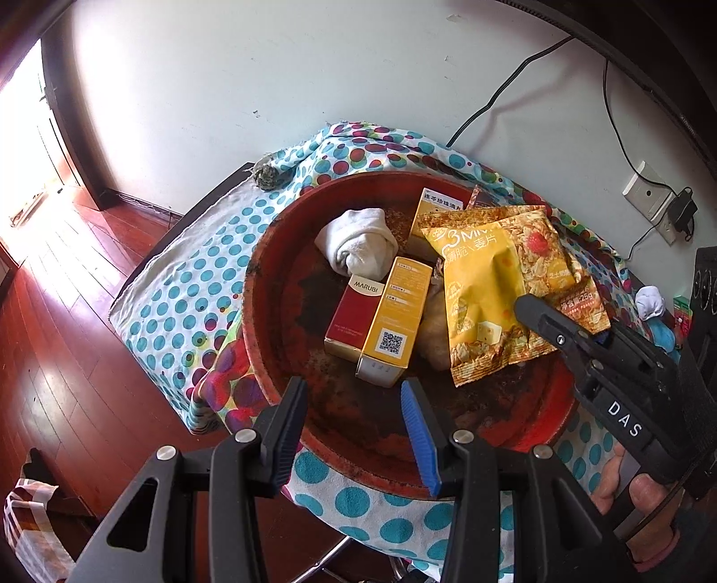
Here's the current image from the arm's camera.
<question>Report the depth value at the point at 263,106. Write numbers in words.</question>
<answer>four hundred fifty-two millimetres</answer>
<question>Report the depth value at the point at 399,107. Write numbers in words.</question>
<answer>three hundred seventy-one millimetres</answer>
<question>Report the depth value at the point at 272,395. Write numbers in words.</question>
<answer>one hundred sixty-one millimetres</answer>
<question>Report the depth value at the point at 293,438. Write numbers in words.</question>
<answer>eighty-five millimetres</answer>
